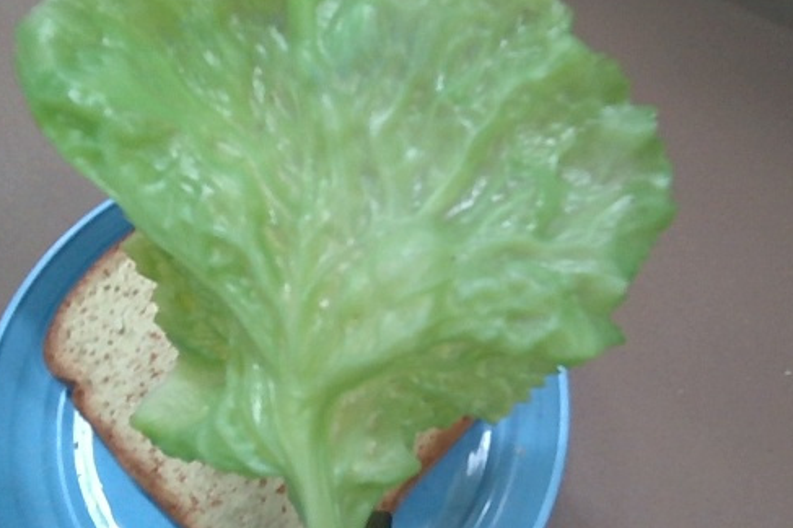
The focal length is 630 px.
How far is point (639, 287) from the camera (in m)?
0.263
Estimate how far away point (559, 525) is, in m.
0.223
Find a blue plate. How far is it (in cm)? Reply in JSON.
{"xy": [23, 468], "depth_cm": 20.5}
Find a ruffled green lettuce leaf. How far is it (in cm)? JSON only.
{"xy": [365, 206], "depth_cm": 10.8}
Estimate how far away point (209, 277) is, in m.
0.110
